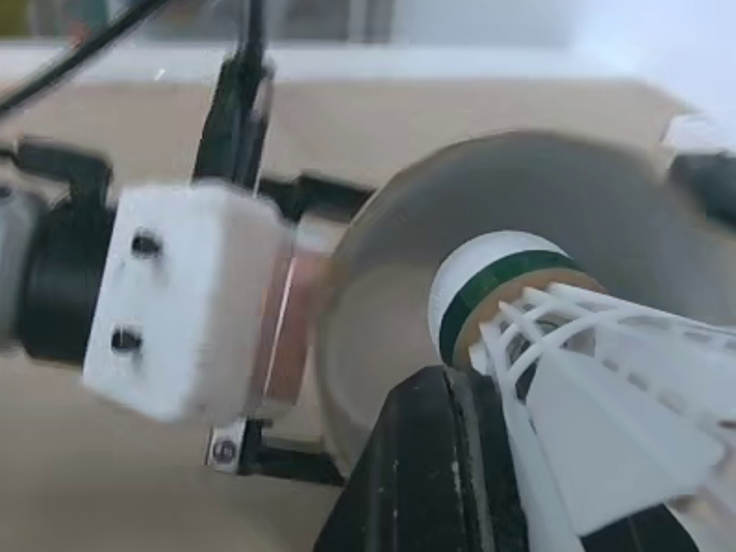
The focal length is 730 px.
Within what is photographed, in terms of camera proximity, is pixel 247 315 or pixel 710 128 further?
pixel 710 128

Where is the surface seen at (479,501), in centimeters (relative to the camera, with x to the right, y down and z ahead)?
(1.0, 2.0, 6.2)

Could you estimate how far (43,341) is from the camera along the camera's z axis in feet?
0.637

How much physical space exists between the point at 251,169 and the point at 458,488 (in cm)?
12.6

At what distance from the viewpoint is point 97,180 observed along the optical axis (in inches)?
8.22

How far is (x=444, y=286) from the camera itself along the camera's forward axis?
0.354ft

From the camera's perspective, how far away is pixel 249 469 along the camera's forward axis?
20.2cm

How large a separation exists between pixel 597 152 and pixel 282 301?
0.072 meters

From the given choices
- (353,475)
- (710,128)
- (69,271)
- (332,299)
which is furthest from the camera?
(710,128)

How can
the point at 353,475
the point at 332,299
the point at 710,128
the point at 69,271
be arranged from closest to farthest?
the point at 353,475 → the point at 332,299 → the point at 69,271 → the point at 710,128

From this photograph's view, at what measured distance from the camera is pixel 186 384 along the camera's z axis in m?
0.145

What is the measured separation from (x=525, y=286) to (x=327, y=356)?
0.042 m

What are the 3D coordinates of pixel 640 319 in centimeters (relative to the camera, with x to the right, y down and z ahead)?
(3.0, 0.5, 8.0)

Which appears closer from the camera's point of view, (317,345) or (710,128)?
(317,345)

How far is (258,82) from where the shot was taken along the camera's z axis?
0.603 ft

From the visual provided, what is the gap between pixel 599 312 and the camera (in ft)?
0.273

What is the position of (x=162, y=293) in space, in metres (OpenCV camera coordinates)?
(-0.042, 0.004, 0.152)

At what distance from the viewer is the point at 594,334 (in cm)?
8.2

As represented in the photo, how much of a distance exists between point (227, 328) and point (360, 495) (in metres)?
0.087

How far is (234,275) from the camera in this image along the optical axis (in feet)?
0.489

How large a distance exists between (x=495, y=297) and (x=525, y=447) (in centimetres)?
3.2

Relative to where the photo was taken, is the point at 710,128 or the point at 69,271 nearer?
the point at 69,271
